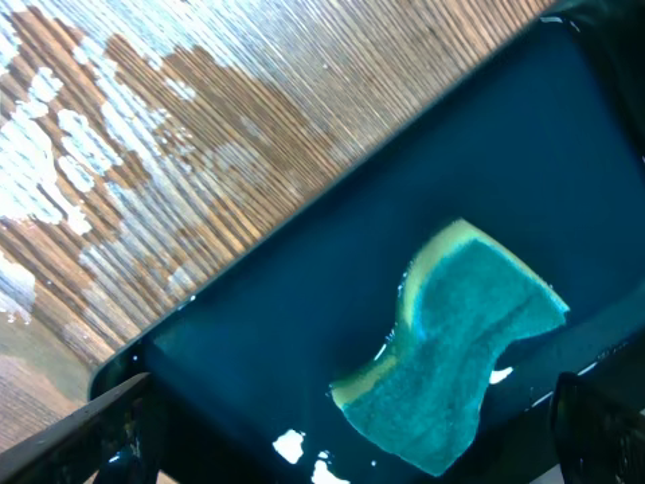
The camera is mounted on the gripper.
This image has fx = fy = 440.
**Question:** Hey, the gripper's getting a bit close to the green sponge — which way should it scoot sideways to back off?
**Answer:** left

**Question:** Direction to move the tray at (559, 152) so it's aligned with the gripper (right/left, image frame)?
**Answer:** left

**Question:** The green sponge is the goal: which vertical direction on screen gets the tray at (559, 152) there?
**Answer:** down

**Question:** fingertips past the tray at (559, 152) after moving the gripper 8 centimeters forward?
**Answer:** no

